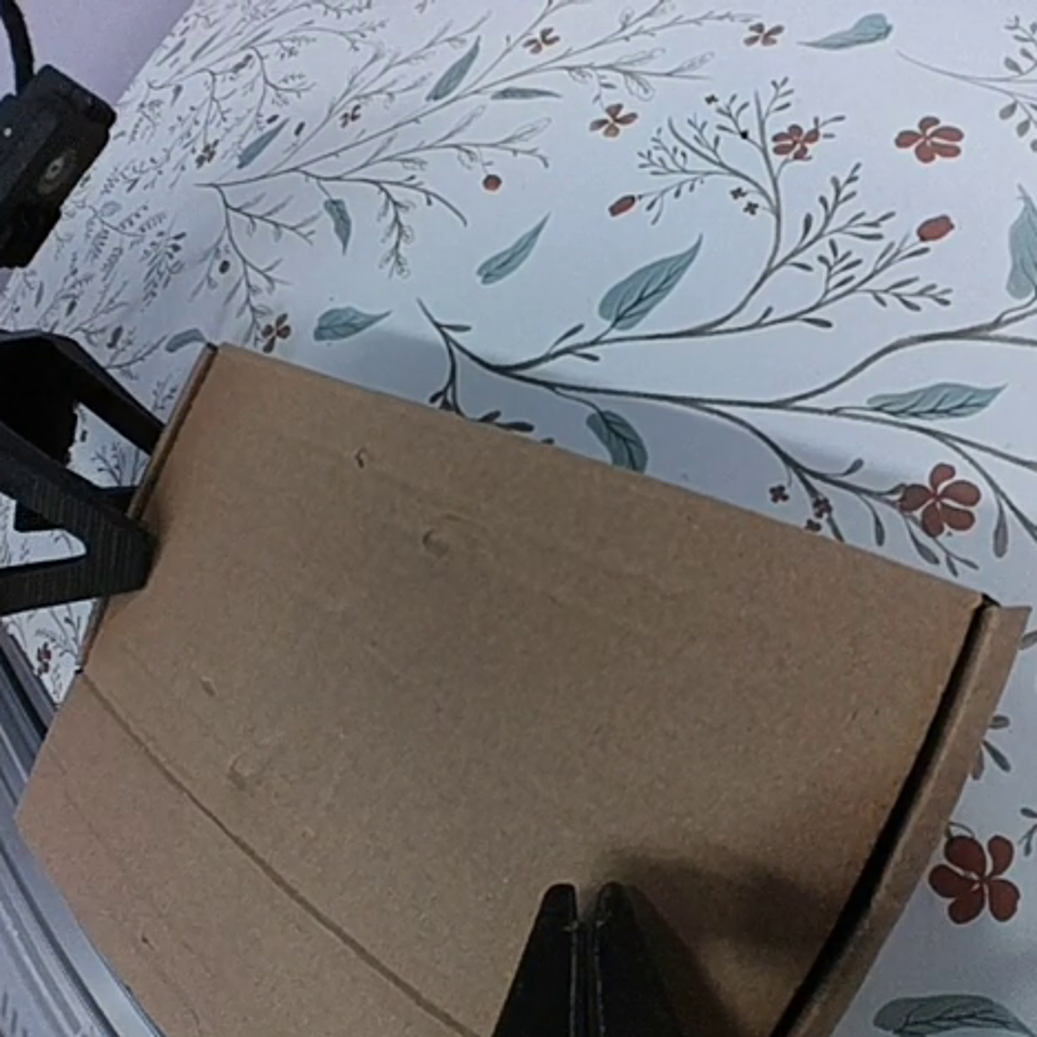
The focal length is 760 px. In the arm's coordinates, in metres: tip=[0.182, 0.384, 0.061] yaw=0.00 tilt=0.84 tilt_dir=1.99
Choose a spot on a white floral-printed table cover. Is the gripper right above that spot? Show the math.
White floral-printed table cover: at (905, 277)
Where the gripper would land: (696, 864)
Gap right in the image ≈ 0.059 m
Gap up in the image ≈ 0.120 m
Image right, in the arm's axes = (cos(yaw), sin(yaw)) = (cos(0.00), sin(0.00)) = (1.000, 0.000)
Image up, in the arm's axes = (-sin(yaw), cos(yaw)) = (0.000, 1.000)
Move = gap right × image right + gap up × image up = 0.059 × (1.000, 0.000) + 0.120 × (0.000, 1.000) = (0.059, 0.120) m
Target = tip + move = (0.182, 0.384) + (0.059, 0.120) = (0.241, 0.504) m
Distance to move = √(0.059² + 0.120²) = 0.134 m
Lined up (within 0.02 m)? 0.134 ≥ 0.02, so no
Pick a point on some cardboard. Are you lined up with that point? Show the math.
Cardboard: at (436, 668)
Where the gripper would land: (696, 864)
Gap right in the image ≈ -0.026 m
Gap up in the image ≈ 0.036 m
Image right, in the arm's axes = (cos(yaw), sin(yaw)) = (cos(0.00), sin(0.00)) = (1.000, 0.000)
Image up, in the arm's axes = (-sin(yaw), cos(yaw)) = (0.000, 1.000)
Move = gap right × image right + gap up × image up = -0.026 × (1.000, 0.000) + 0.036 × (0.000, 1.000) = (-0.026, 0.036) m
Target = tip + move = (0.182, 0.384) + (-0.026, 0.036) = (0.156, 0.420) m
Distance to move = √((-0.026)² + 0.036²) = 0.044 m
Lined up (within 0.02 m)? 0.044 ≥ 0.02, so no
